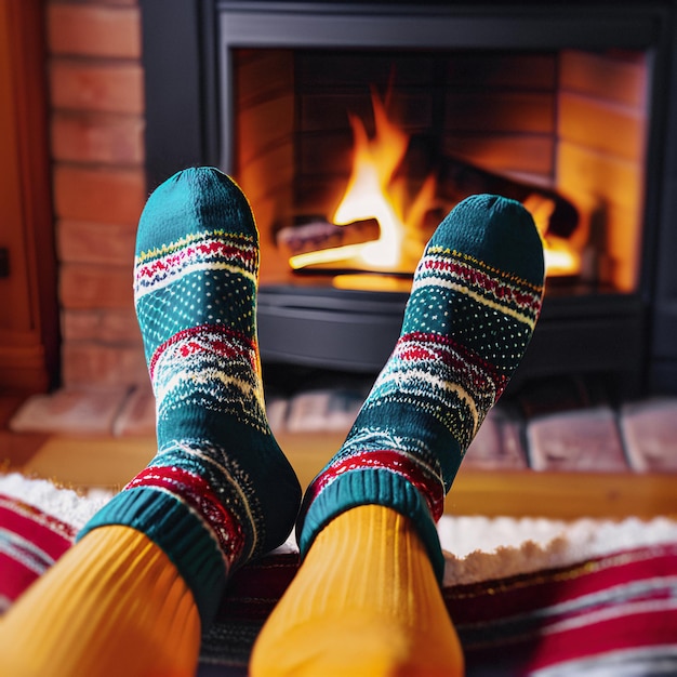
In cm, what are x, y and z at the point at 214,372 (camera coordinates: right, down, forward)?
(-13, 3, 86)

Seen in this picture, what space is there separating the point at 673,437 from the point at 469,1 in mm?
743

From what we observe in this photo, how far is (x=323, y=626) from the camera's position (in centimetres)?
49

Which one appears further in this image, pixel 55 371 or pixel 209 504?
pixel 55 371

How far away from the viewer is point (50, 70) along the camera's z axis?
4.57 ft

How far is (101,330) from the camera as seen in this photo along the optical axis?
59.4 inches

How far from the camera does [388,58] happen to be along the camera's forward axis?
1357 mm

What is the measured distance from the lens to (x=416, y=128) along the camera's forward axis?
55.5 inches

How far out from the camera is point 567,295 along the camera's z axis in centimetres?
136

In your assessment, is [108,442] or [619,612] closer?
[619,612]

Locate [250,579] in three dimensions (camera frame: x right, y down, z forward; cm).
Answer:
(-8, 21, 73)

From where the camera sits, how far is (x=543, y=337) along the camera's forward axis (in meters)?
1.36

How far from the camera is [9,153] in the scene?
1388 millimetres

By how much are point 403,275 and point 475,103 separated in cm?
31

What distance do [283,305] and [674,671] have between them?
96 centimetres

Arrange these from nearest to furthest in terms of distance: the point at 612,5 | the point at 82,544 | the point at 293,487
the point at 82,544 → the point at 293,487 → the point at 612,5

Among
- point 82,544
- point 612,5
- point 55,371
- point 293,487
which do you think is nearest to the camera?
point 82,544

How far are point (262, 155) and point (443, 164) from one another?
0.31 metres

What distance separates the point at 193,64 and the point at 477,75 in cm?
46

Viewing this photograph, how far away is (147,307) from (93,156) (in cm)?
54

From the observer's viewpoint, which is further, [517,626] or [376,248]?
[376,248]

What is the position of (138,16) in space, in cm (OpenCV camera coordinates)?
(-32, -51, 134)

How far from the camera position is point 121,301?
4.88 ft
